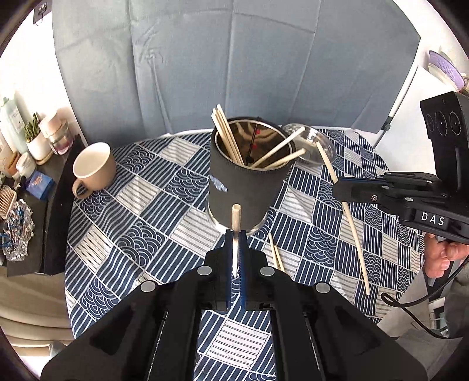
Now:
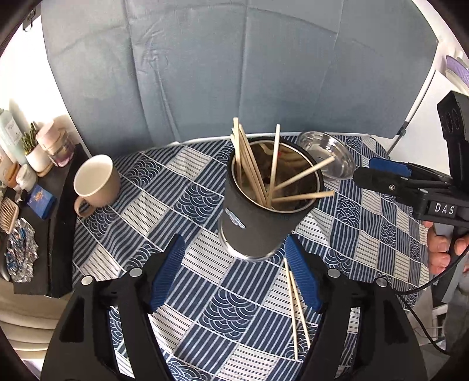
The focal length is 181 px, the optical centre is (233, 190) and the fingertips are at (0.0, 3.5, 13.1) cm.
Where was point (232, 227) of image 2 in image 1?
[216, 195]
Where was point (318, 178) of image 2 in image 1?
[290, 147]
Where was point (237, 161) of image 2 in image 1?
[220, 135]
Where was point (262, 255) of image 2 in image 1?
[247, 230]
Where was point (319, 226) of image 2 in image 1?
[302, 206]
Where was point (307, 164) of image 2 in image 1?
[281, 138]
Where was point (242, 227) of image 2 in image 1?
[225, 191]
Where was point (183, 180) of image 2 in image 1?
[174, 166]
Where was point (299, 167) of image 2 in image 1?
[274, 141]
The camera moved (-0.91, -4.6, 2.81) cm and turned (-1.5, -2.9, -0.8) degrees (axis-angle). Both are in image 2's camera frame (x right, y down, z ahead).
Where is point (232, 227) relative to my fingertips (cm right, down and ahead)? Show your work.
Match in image 1: (216, 195)
Lens distortion: small
With the camera's turn undone = (216, 195) rotated by (1.5, 2.9, 0.8) degrees = (225, 190)
Disparity in y = 190 - 227 = -37 px
Pixels from centre = 190 - 190 = 0 px
Depth = (focal length · move down - pixels from centre · move ahead) / disparity = (181 · (-4.6) - 0 · 2.81) / (-37) = (-832.6 - 0) / (-37) = -832.6 / (-37) = 22.5 cm
Right of the camera = (x - centre x) · depth / focal length = (232 - 233) · 22.5 / 181 = -0.1 cm
Down from the camera = (y - centre y) · depth / focal length = (227 - 190) · 22.5 / 181 = 4.6 cm
From the fingertips = (right, down, depth) - fingertips = (-0.1, 4.6, 22.5) - (0.0, 3.5, 13.1) = (-0.1, 1.1, 9.4) cm
Is that point where the fingertips would close? no
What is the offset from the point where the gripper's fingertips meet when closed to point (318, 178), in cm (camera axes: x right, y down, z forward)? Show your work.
Match in image 1: (290, 147)
Lens distortion: small
With the camera's turn undone = (290, 147) rotated by (1.5, 2.9, 0.8) degrees = (301, 142)
Disparity in y = 142 - 178 = -36 px
Pixels from centre = 142 - 190 = -48 px
Depth = (focal length · move down - pixels from centre · move ahead) / disparity = (181 · (-4.6) - (-48) · 2.81) / (-36) = (-832.6 - (-134.88)) / (-36) = -697.72 / (-36) = 19.4 cm
Right of the camera ≈ 9.9 cm
Down from the camera ≈ -1.4 cm
From the fingertips = (right, down, depth) - fingertips = (9.9, -1.4, 19.4) - (0.0, 3.5, 13.1) = (9.9, -4.9, 6.3) cm
Is that point where the fingertips would close? no
